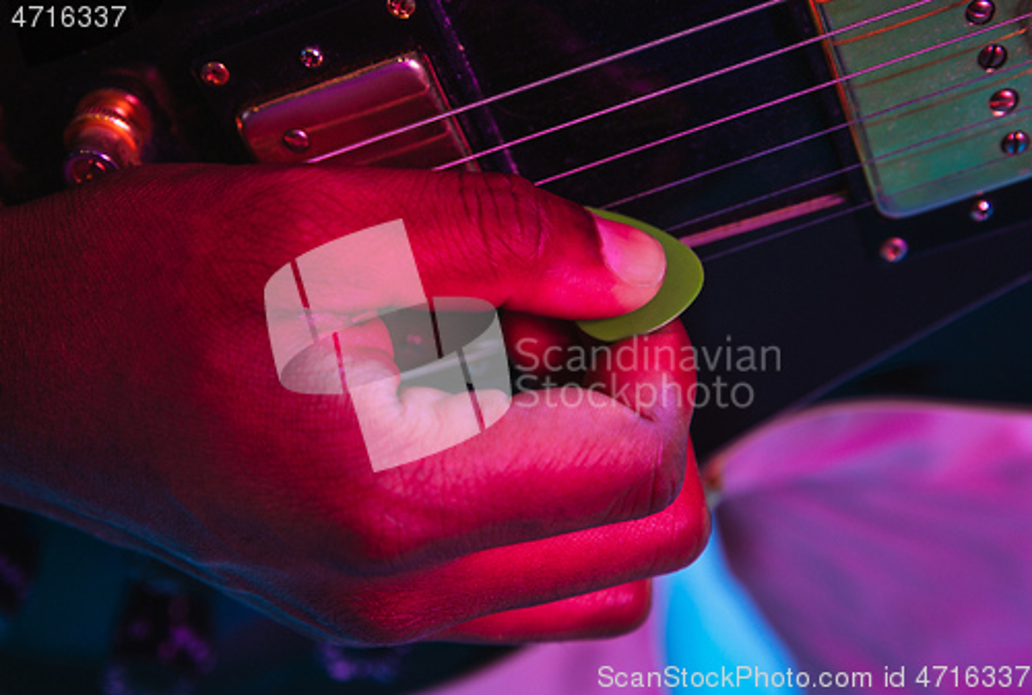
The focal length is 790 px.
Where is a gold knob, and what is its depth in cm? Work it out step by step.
Pixel: (106, 135)
Opposite edges: (67, 180), (137, 97)
Size in pixels = sqrt((137 - 67)**2 + (180 - 97)**2) = 109 px
Actual size ~ 2.0 cm
Depth = focal length * actual size / size in pixels = 790 * 2.0 / 109 = 14.5 cm
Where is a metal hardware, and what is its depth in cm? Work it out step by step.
Pixel: (360, 120)
Opposite edges: (238, 126), (450, 118)
Size in pixels = sqrt((450 - 238)**2 + (126 - 118)**2) = 212 px
Actual size ~ 4.0 cm
Depth = focal length * actual size / size in pixels = 790 * 4.0 / 212 = 14.9 cm
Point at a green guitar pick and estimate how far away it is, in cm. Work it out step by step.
Pixel: (665, 295)
Opposite edges: (616, 341), (682, 244)
Size in pixels = sqrt((682 - 616)**2 + (341 - 244)**2) = 117 px
Actual size ~ 2.2 cm
Depth = focal length * actual size / size in pixels = 790 * 2.2 / 117 = 14.9 cm
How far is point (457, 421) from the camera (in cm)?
12.9
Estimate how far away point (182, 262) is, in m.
0.126
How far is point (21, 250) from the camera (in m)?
0.135
